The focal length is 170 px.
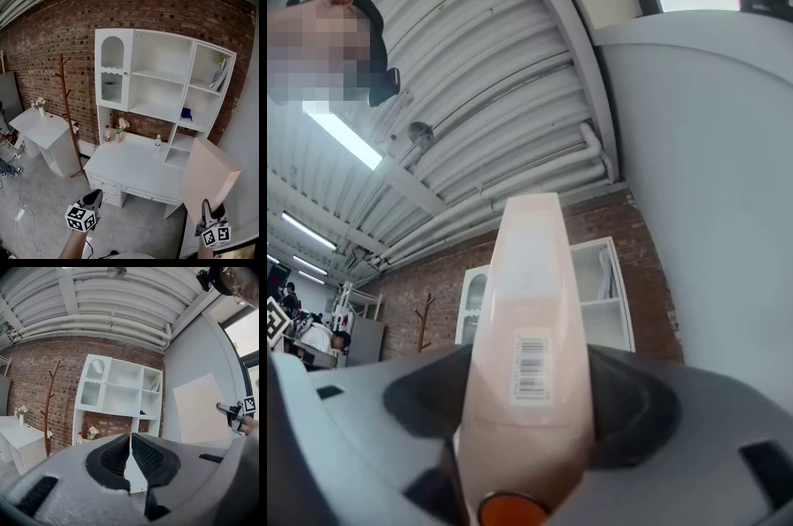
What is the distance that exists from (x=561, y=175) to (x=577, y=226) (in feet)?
1.387

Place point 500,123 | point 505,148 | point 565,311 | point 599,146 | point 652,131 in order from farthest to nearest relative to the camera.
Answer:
point 505,148, point 500,123, point 599,146, point 652,131, point 565,311

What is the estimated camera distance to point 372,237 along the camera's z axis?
2.422 metres

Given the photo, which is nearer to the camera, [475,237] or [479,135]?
[479,135]

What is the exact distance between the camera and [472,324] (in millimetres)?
958

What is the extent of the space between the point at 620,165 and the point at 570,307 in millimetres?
1640

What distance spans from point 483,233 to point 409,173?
3.499 ft

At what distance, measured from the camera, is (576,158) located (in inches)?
39.28

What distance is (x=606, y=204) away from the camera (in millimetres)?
1271

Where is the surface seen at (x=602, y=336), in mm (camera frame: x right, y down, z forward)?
(396, 400, 835)

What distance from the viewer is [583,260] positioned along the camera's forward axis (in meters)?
0.966

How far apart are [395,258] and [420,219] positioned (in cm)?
86.4

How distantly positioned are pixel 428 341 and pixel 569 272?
198.1 cm

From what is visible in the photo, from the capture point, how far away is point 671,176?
1.848 ft

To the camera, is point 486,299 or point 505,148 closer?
point 486,299

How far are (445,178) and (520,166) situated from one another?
2.665 ft

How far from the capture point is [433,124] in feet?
3.442

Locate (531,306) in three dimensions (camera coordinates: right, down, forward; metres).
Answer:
(0.001, 0.025, 0.095)

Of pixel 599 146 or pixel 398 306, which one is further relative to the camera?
pixel 398 306

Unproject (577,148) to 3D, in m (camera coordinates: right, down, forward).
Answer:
(0.428, -1.011, 1.285)

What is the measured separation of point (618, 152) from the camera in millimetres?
1169

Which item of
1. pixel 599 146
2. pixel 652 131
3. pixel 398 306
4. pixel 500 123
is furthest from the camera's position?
pixel 398 306

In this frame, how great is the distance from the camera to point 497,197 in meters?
1.392
